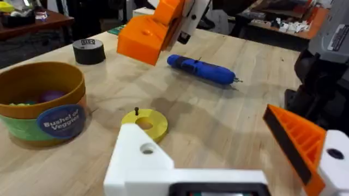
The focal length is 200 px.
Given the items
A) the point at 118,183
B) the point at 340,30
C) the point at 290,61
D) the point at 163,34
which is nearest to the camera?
the point at 118,183

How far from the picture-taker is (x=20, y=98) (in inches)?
14.55

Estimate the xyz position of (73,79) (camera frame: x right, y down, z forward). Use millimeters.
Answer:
(-195, -40, 388)

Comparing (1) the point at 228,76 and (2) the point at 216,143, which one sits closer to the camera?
(2) the point at 216,143

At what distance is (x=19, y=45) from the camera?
3.090 meters

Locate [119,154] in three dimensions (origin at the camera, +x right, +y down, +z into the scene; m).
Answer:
(-0.034, 0.035, 0.126)

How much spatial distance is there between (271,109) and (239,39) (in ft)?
2.608

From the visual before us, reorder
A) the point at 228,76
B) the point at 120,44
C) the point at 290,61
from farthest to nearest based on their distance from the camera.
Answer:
the point at 290,61, the point at 228,76, the point at 120,44

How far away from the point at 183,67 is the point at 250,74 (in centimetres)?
22.1

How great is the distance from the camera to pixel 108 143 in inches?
14.12

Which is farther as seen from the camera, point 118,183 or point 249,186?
point 118,183

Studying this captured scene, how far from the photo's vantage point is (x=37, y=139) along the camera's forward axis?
31.7 cm

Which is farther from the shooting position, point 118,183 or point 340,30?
point 340,30

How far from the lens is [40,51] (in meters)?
3.022

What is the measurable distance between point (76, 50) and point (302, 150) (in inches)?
23.48

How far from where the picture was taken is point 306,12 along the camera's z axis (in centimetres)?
168.0

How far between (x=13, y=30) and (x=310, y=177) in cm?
140.3

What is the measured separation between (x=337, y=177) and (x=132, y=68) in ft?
1.793

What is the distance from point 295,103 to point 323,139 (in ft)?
1.053

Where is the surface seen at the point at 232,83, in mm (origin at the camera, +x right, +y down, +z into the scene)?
(172, -46, 574)

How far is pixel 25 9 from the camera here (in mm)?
1222

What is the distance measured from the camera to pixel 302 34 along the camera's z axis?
1598mm

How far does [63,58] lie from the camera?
60.8 cm
